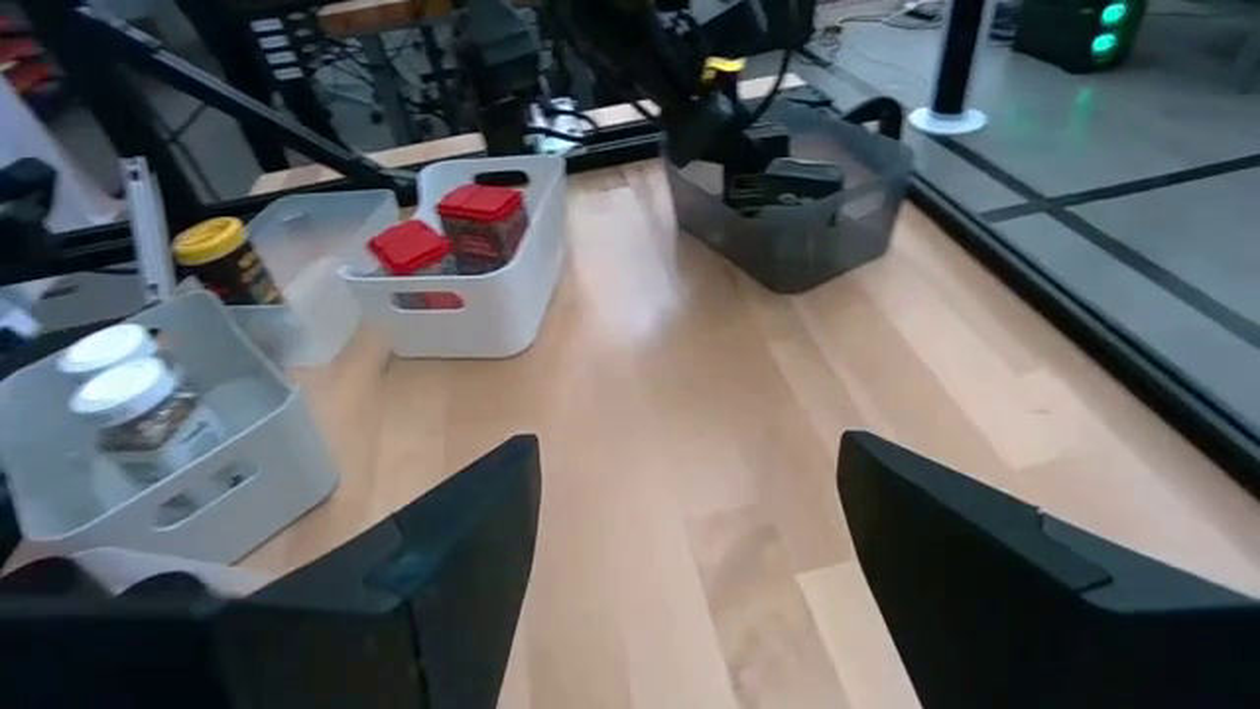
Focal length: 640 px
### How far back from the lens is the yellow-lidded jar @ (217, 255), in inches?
Close to 18.8 inches.

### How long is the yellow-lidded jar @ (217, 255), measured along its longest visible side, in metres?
0.070 metres or so.

